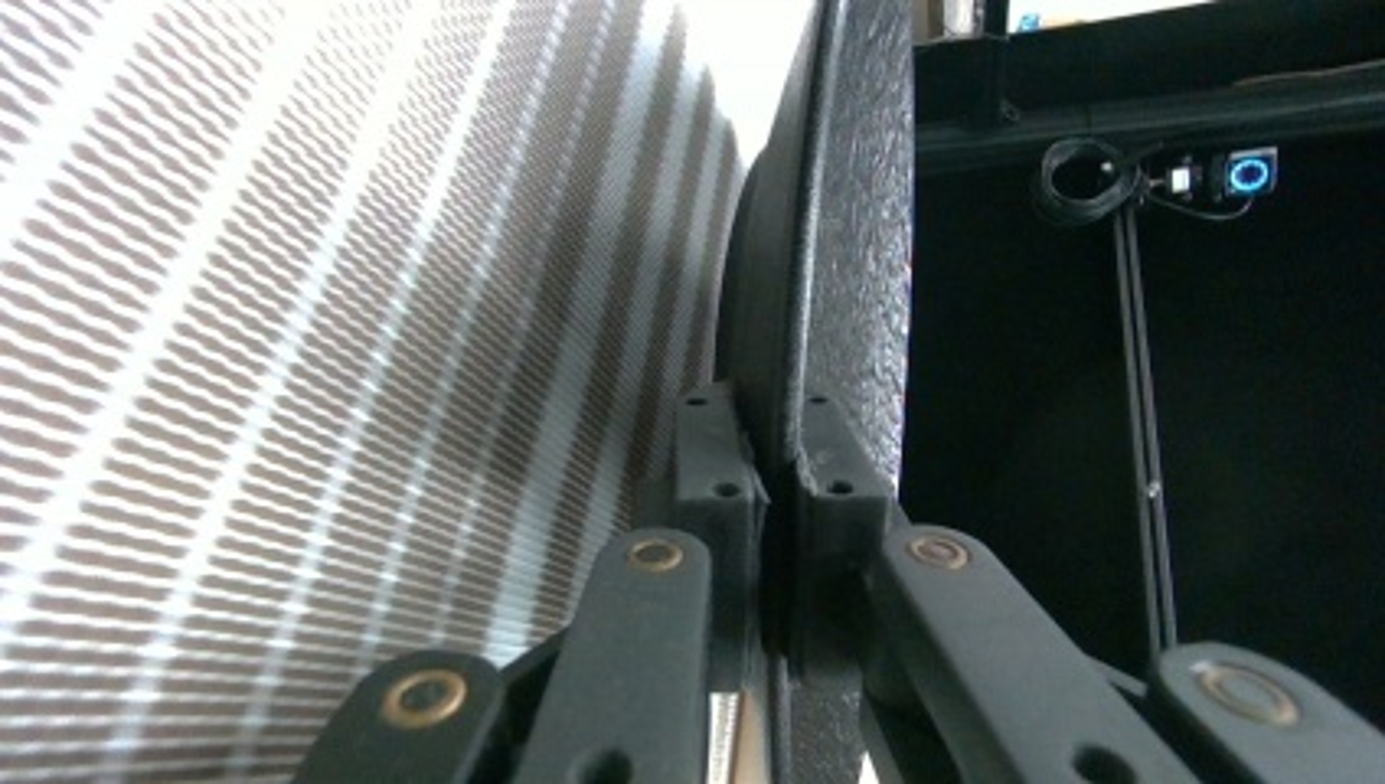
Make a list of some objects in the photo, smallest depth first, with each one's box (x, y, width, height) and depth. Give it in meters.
beige striped fabric: [0, 0, 755, 781]; 0.083 m
small black camera: [1212, 147, 65, 52]; 1.331 m

